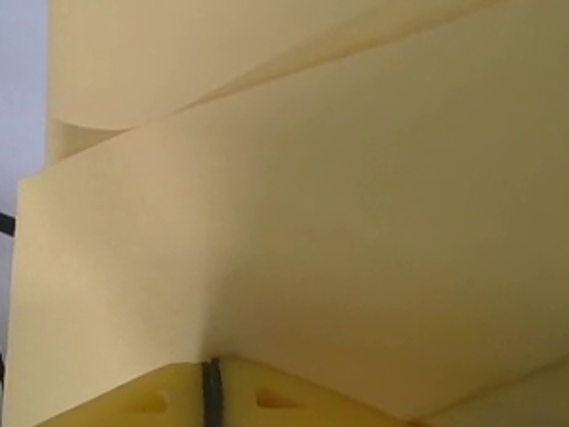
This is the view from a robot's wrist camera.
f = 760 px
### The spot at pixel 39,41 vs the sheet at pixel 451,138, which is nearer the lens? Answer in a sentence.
Checking the spot at pixel 39,41 against the sheet at pixel 451,138, the one with less depth is the sheet at pixel 451,138.

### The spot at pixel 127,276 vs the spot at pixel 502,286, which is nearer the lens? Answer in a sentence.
Checking the spot at pixel 127,276 against the spot at pixel 502,286, the one with less depth is the spot at pixel 502,286.

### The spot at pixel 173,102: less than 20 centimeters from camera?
yes

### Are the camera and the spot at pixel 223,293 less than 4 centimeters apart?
no

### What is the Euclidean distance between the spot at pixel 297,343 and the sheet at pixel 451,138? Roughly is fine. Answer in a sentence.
The distance separating the spot at pixel 297,343 and the sheet at pixel 451,138 is roughly 3 centimeters.

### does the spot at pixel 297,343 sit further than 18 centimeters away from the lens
no

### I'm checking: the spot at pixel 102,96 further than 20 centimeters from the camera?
no

